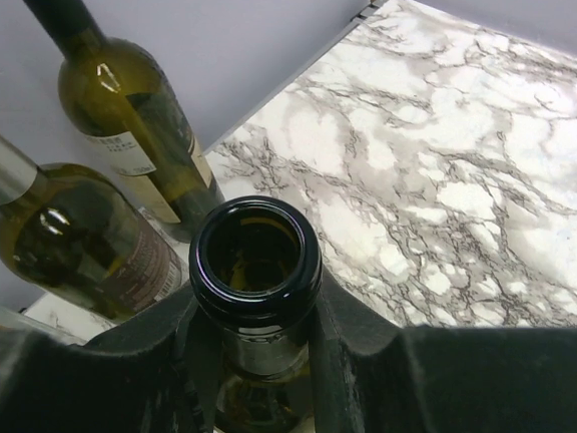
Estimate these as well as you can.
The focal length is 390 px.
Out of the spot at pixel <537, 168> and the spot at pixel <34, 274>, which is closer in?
The spot at pixel <34, 274>.
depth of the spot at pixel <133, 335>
7.6 cm.
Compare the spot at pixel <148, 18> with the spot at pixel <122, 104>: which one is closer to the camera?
The spot at pixel <122, 104>.
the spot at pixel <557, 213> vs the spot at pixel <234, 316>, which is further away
The spot at pixel <557, 213>.
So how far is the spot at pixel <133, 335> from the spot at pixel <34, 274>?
17.3 cm.
